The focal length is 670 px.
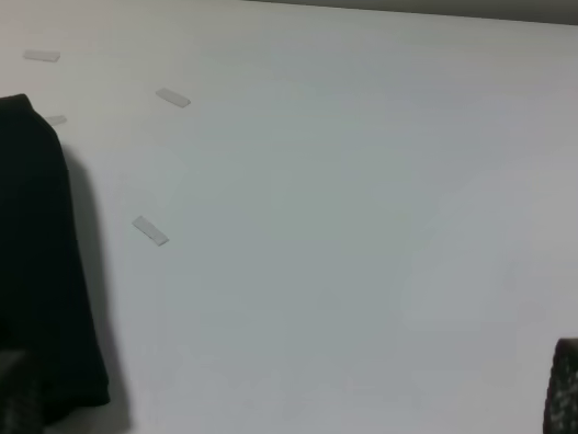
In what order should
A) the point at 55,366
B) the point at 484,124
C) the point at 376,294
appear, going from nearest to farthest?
the point at 55,366 → the point at 376,294 → the point at 484,124

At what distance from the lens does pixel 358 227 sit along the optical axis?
1.583 ft

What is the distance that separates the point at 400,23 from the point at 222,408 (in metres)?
0.448

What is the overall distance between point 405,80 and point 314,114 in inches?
3.93

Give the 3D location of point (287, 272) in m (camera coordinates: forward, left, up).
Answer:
(0.449, 0.001, -0.037)

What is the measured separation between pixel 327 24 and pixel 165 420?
434 millimetres

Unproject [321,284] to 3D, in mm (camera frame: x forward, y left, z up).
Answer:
(443, -22, -45)

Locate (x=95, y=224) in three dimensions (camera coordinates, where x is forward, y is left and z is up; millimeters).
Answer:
(469, 136, -5)

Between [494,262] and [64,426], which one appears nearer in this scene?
[64,426]

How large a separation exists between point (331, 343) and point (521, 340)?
4.67 inches

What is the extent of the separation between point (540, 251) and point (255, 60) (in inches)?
11.85

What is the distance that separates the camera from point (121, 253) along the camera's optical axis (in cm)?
45.2

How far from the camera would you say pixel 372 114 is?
1.886ft

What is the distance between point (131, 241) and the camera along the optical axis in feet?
1.510

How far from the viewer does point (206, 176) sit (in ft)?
1.673

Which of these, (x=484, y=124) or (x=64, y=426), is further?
(x=484, y=124)

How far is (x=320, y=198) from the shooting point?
0.501 metres

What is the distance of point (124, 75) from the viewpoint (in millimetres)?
588

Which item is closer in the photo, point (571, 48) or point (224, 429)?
point (224, 429)

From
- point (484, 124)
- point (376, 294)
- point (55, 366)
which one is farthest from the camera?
point (484, 124)

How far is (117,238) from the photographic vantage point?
461 mm

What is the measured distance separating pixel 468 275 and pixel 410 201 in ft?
0.252

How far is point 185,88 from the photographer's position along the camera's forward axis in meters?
0.582
